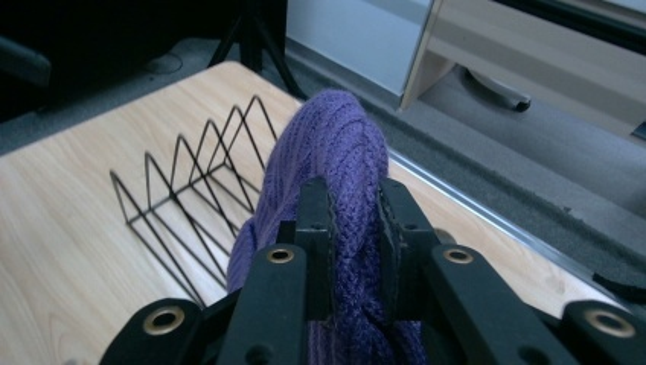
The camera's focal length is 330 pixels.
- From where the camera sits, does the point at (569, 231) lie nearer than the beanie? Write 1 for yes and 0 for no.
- 0
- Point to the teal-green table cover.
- Not found
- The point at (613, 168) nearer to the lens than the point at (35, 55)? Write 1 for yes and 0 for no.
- 0
